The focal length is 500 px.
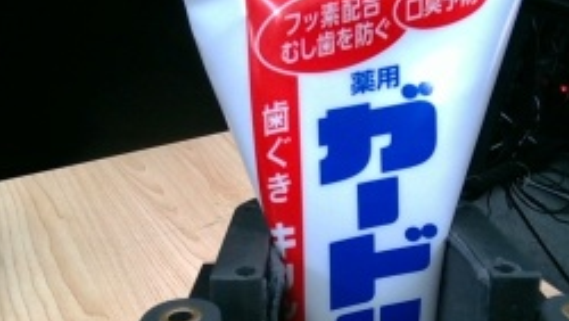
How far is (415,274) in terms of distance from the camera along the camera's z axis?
84 millimetres

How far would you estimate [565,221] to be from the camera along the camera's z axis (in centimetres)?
168.8

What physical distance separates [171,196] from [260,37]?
1.478ft

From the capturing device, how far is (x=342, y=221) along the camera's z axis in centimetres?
8.0

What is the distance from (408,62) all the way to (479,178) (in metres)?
1.733

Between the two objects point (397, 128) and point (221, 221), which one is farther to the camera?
point (221, 221)

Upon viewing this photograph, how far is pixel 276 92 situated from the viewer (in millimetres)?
73

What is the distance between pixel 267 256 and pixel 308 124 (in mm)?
22

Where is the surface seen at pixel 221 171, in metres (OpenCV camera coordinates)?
(-0.068, 0.013, 0.548)

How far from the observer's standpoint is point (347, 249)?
0.081 m

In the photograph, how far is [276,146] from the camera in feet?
0.248

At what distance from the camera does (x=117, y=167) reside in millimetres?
541

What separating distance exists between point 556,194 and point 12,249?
1.891m

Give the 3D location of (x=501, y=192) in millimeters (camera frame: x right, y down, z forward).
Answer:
(825, 121, 1824)

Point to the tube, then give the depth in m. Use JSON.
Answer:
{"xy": [367, 174], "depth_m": 0.077}

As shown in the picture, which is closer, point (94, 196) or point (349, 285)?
point (349, 285)

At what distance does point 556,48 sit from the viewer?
172.6 cm

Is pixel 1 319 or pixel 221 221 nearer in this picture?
pixel 1 319
